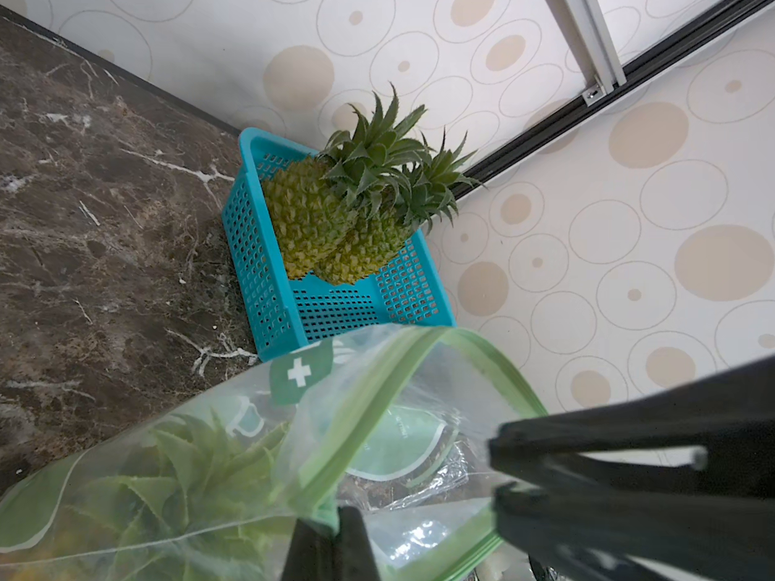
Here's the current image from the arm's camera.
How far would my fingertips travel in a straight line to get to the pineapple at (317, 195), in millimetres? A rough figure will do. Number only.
373
